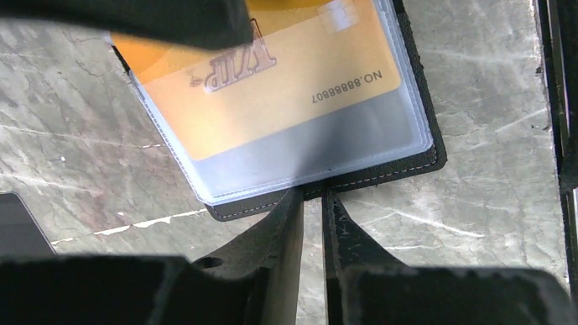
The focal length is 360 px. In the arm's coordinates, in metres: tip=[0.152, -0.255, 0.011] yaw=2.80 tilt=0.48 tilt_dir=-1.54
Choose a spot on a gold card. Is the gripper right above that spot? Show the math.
Gold card: at (234, 94)
Going straight down, the gripper lands at: (316, 191)
Gap right in the image ≈ -0.026 m
Gap up in the image ≈ 0.044 m
Image right, in the arm's axes = (cos(yaw), sin(yaw)) = (cos(2.80), sin(2.80)) = (-0.942, 0.335)
Image up, in the arm's axes = (-sin(yaw), cos(yaw)) = (-0.335, -0.942)
Move = gap right · image right + gap up · image up = -0.026 · (-0.942, 0.335) + 0.044 · (-0.335, -0.942) = (0.010, -0.050) m
Target = tip + move = (0.152, -0.255) + (0.010, -0.050) = (0.162, -0.305) m
Distance to move = √(0.010² + (-0.050)²) = 0.051 m
Lined up (within 0.02 m)? 0.051 ≥ 0.02, so no
